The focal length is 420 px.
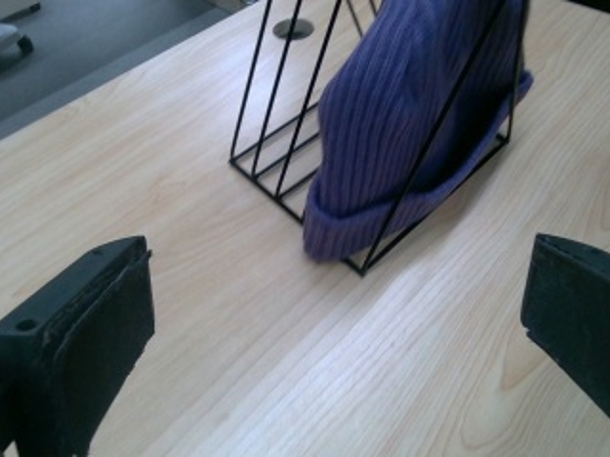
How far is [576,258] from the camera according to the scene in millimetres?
81

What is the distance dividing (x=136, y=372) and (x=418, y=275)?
0.203m

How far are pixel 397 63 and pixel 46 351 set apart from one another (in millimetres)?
186

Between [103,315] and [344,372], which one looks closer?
[103,315]

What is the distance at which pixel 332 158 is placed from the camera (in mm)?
230

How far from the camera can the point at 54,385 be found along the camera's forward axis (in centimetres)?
5.9

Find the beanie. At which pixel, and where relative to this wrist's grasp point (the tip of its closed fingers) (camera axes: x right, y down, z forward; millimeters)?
(406, 124), offset (48, -63, 109)

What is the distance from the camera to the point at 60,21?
1633mm

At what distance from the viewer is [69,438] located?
0.205 ft

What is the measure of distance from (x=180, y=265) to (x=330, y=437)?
0.160 meters

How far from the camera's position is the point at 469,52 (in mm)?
231

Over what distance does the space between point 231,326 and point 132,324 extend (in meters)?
0.202

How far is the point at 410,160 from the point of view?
25.5 cm

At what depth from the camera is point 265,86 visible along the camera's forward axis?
429mm

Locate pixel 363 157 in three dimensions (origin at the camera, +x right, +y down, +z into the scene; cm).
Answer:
(3.1, -3.9, 22.6)

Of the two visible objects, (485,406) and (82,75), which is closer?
(485,406)

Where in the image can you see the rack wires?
[269,115]

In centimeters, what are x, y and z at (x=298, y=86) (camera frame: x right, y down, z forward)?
(-0.7, -14.6, 42.6)

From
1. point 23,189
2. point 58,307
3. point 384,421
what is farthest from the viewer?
point 23,189
